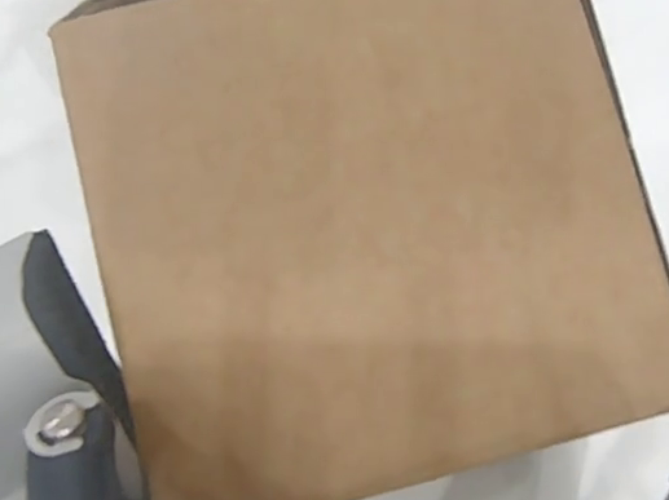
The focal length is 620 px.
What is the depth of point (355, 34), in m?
0.095
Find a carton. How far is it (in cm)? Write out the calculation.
Location: (356, 207)
Endpoints: (81, 179), (598, 40)
Span in pixels = √((598 − 81)² + (179 − 40)²) = 535 px
Real span ≈ 8.3 cm
Depth = focal length × real span / span in pixels = 620 × 8.3 / 535 = 9.6 cm
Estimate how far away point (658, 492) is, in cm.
15.3
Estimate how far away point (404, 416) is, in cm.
8.8
